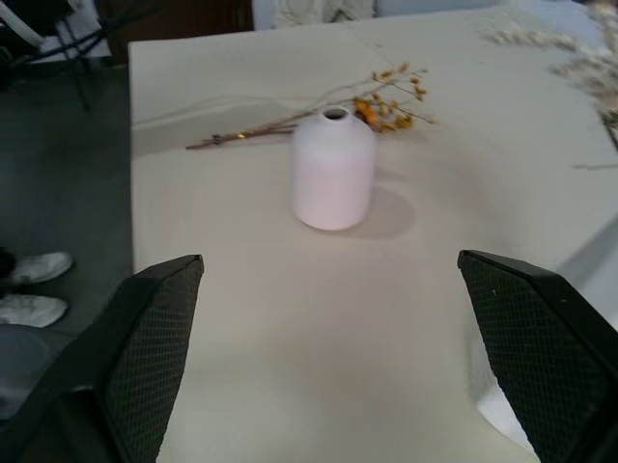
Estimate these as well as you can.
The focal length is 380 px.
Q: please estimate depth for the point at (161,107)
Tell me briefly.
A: Somewhere near 484 mm.
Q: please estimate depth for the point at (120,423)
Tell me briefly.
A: Somewhere near 58 mm.
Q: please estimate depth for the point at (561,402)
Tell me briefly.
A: Somewhere near 65 mm.
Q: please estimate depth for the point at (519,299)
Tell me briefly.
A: Somewhere near 77 mm.
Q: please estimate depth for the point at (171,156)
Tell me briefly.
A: Somewhere near 409 mm.
